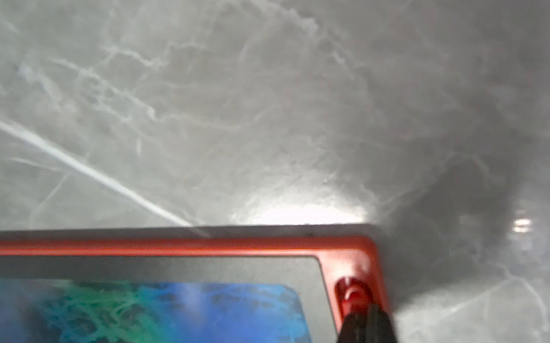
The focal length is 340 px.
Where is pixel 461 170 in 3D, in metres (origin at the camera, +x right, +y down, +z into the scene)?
(0.044, 0.000, 0.072)

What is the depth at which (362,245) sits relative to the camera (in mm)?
88

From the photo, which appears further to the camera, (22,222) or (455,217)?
(22,222)

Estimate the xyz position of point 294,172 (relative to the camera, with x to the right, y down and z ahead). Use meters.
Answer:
(0.006, 0.000, 0.088)

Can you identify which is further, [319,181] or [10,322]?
[10,322]

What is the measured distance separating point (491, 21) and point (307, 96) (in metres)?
0.04

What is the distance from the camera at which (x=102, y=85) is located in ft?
0.32

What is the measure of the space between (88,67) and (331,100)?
0.207 ft

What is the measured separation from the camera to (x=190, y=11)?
7.9cm

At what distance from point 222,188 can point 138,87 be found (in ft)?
0.10

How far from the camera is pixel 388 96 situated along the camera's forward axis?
71mm

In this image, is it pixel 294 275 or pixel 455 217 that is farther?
pixel 294 275

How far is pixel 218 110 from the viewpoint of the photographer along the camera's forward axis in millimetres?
88

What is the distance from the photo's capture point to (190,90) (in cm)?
8.8

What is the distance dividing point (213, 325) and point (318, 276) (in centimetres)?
4.6

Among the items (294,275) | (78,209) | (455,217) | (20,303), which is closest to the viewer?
(455,217)

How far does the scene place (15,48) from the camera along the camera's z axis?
0.10 meters

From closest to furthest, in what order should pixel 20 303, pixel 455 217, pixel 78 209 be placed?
pixel 455 217, pixel 78 209, pixel 20 303

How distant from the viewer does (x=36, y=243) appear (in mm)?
136

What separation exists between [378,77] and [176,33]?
0.05m

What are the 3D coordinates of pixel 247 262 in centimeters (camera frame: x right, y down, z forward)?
(-0.7, 2.4, 10.4)

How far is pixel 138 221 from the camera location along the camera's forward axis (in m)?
0.12
